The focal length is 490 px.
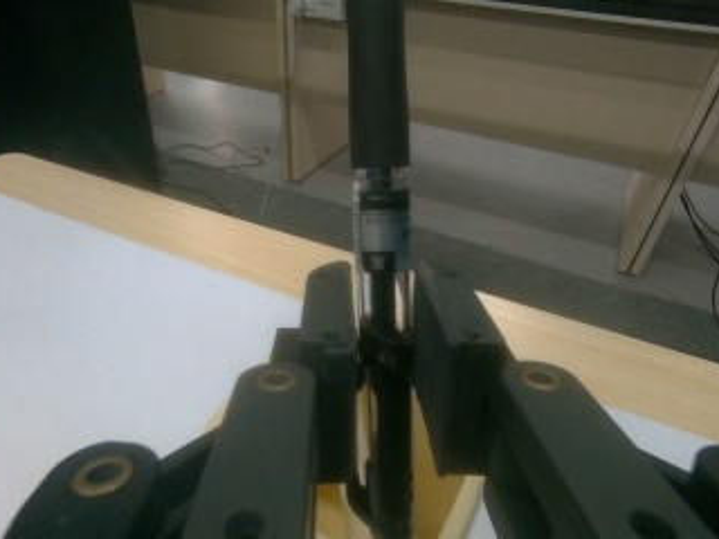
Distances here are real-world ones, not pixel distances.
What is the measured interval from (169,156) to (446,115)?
1.121 meters

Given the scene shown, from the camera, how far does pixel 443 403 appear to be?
0.076 meters

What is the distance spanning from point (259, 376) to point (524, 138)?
1.475m

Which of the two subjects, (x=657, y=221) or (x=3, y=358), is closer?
(x=3, y=358)

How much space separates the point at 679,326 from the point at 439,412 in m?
1.554

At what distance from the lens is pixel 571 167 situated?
6.788ft

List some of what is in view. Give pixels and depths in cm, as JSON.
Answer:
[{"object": "dark pen", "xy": [378, 135], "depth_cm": 8.6}]

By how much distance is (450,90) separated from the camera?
1400mm

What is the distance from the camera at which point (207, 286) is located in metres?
0.371

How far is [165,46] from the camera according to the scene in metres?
1.602

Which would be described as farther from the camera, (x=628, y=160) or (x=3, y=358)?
(x=628, y=160)

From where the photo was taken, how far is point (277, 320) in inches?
13.65

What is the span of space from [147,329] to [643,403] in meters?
0.343

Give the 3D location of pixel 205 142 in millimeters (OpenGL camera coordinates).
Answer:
(-650, 536, -2031)

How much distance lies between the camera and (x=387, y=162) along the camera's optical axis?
0.087 m

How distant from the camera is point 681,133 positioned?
4.156 ft

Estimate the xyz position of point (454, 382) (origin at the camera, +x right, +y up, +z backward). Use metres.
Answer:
(0.014, -0.017, -0.074)

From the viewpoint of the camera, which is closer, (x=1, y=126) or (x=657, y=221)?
(x=1, y=126)
